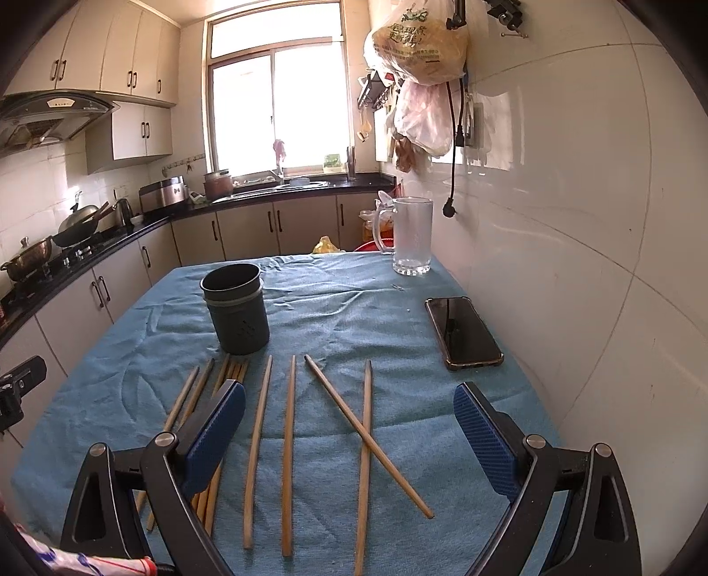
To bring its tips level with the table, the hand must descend 0.127 m.
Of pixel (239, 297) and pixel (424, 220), pixel (424, 220) is higher.
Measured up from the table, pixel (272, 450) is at 0.000 m.
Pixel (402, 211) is 0.126 m above the table.
